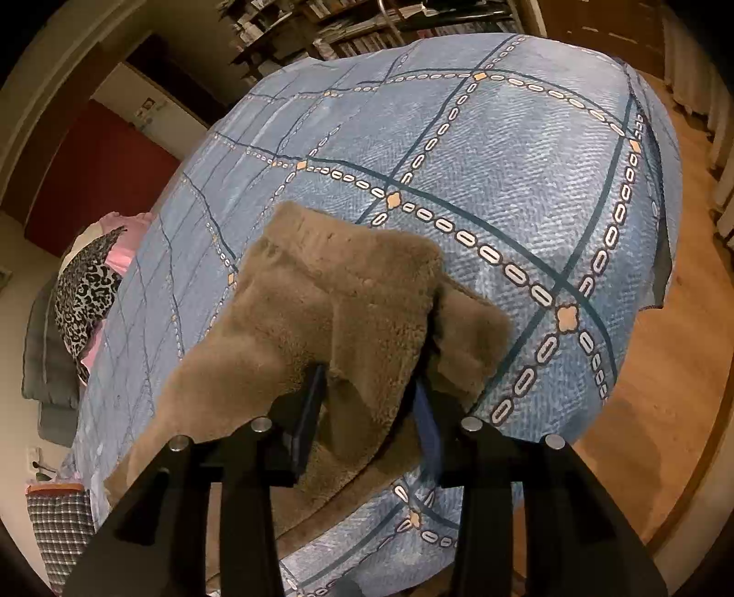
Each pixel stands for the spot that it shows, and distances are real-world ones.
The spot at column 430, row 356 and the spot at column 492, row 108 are 0.177 meters apart.
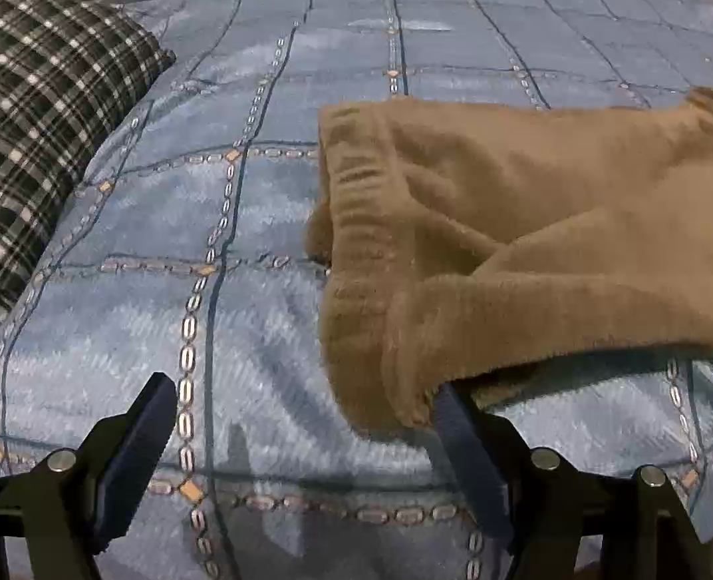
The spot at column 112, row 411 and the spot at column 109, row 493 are 0.124 meters apart.
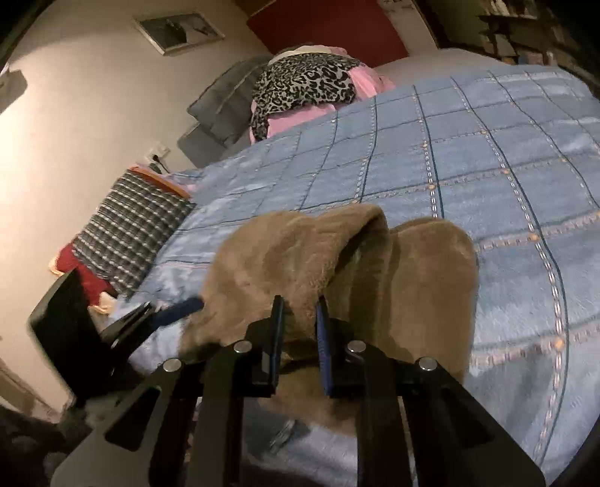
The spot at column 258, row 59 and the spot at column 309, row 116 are 1.782 meters apart.
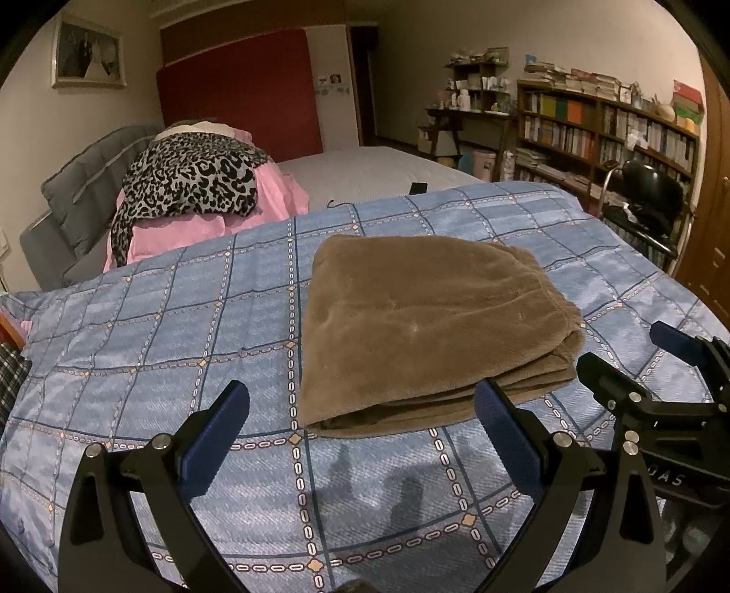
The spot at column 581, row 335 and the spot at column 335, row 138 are 3.794 meters apart.
